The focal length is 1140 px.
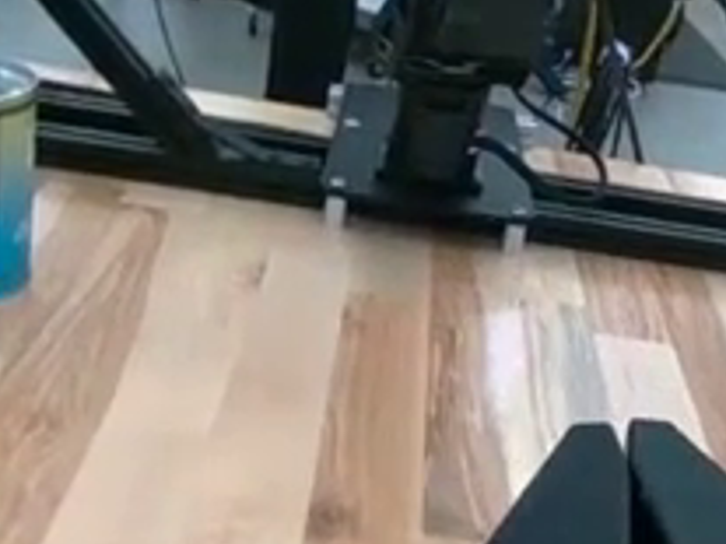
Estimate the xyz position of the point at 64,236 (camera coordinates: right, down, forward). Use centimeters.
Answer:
(-15.5, -1.8, 62.3)

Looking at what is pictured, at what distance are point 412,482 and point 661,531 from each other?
0.390 m

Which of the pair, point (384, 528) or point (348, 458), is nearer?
point (384, 528)

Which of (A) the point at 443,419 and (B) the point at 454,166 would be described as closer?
(A) the point at 443,419

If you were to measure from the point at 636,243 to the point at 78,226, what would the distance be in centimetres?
33.0

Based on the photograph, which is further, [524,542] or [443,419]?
[443,419]

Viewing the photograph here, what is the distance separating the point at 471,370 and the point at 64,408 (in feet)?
0.617

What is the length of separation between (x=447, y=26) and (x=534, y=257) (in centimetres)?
15.1

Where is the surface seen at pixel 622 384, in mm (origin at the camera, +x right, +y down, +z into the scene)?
(131, 56, 557)

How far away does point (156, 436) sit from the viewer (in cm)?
47.1

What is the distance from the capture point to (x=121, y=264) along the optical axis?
60.3cm

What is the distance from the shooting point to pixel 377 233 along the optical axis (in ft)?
2.238

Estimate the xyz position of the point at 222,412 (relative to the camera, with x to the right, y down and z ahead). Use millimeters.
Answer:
(-58, 60, 494)

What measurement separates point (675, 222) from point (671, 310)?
9.9 cm

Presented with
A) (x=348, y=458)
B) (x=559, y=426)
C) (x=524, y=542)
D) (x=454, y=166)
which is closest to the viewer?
(x=524, y=542)

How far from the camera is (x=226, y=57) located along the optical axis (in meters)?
1.150

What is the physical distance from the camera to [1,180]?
1.748ft

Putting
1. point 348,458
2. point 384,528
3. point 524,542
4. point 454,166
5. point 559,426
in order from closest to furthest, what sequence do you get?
point 524,542, point 384,528, point 348,458, point 559,426, point 454,166

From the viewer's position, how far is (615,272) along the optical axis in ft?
2.213

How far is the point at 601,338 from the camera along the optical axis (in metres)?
0.598

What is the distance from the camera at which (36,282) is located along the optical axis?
57.6 centimetres

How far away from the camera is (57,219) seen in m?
0.639

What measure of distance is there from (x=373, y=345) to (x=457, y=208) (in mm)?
148
